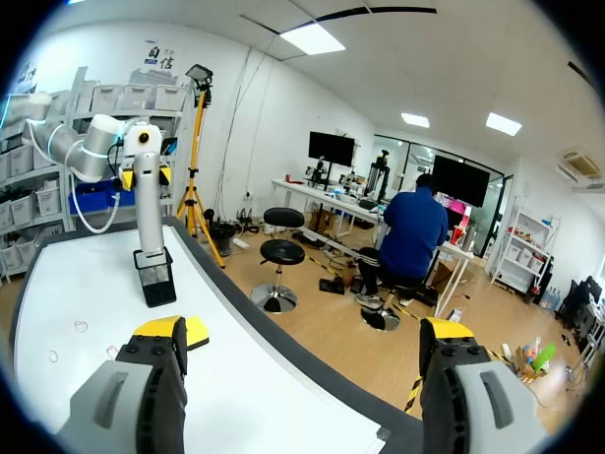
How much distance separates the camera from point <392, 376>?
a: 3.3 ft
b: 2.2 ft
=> a
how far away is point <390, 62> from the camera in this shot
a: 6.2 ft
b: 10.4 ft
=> a
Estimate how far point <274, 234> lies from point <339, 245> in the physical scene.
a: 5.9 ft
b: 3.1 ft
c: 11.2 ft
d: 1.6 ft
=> b
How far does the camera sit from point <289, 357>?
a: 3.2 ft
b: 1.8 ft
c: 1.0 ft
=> c
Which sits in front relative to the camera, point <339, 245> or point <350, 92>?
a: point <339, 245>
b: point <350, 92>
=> a
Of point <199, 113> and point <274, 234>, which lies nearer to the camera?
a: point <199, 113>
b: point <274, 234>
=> a
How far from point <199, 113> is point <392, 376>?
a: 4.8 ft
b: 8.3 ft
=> b
